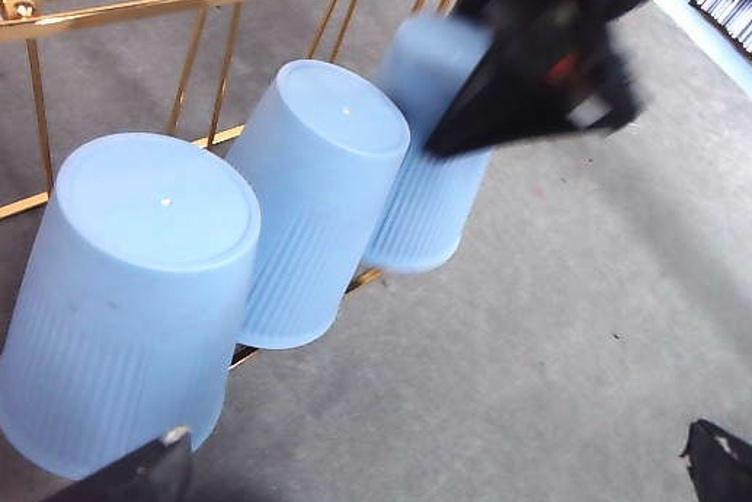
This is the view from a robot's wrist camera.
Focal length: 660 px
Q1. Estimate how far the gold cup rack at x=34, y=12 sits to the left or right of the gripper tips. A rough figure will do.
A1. Left: 11 cm.

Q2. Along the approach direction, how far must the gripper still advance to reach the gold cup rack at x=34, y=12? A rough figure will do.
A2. ~10 cm.

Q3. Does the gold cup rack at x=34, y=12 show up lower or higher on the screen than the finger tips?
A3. Higher.

